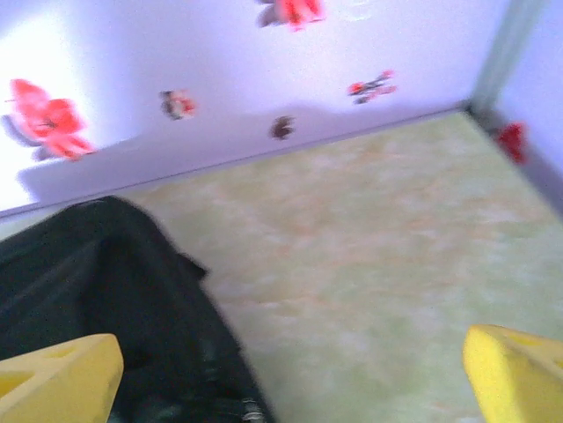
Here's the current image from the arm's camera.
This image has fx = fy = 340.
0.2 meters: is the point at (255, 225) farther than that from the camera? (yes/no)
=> yes
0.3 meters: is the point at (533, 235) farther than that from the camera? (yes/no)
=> yes
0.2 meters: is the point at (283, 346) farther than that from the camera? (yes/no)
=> yes
